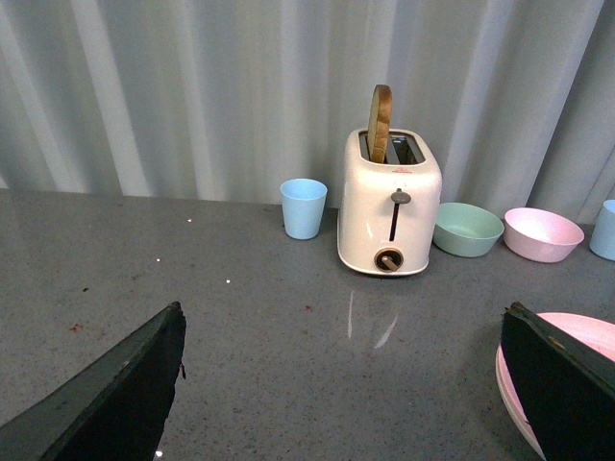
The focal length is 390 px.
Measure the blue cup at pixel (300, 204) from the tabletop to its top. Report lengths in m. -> ~0.082 m
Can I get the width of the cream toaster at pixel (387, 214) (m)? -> ~0.131 m
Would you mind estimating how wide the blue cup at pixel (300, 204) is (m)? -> ~0.065 m
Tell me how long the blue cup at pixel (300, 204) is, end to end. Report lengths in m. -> ~0.106 m
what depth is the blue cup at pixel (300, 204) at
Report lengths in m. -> ~0.613 m
